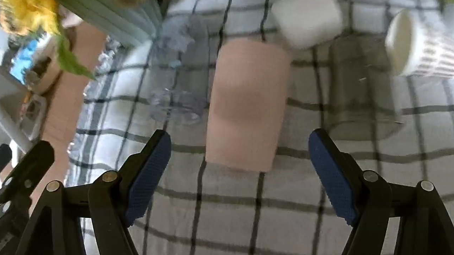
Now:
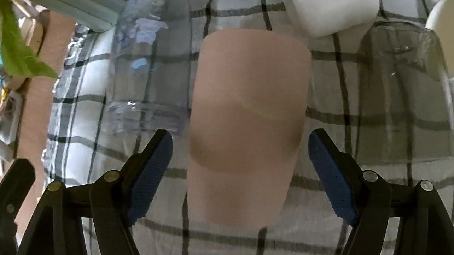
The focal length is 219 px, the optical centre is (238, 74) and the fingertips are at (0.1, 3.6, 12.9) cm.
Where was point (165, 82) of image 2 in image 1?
[189, 84]
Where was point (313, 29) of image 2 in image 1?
[296, 44]
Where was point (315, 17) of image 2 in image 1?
[298, 36]
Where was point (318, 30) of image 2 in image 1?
[300, 45]
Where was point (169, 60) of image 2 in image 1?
[194, 68]
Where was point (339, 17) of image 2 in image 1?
[315, 36]
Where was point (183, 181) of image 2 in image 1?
[199, 155]
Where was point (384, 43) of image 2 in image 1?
[344, 53]
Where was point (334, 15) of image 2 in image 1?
[312, 34]
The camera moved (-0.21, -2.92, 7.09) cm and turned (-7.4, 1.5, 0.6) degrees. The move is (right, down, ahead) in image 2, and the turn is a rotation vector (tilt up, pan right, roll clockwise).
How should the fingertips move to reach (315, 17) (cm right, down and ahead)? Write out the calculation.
Match in image 1: (298, 36)
Lens distortion: too large to triangulate
Depth ≈ 14.8 cm
Right of the camera ≈ 5.6 cm
Down from the camera ≈ -4.2 cm
From the fingertips = (right, down, depth) - fingertips = (5.6, -4.2, 14.8) - (0.1, 3.6, 12.9) = (5.5, -7.8, 1.9) cm
Between the fingers? no
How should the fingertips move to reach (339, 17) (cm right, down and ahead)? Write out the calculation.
Match in image 1: (315, 36)
Lens distortion: too large to triangulate
Depth ≈ 14.6 cm
Right of the camera ≈ 7.5 cm
Down from the camera ≈ -4.2 cm
From the fingertips = (right, down, depth) - fingertips = (7.5, -4.2, 14.6) - (0.1, 3.6, 12.9) = (7.4, -7.8, 1.7) cm
Between the fingers? no
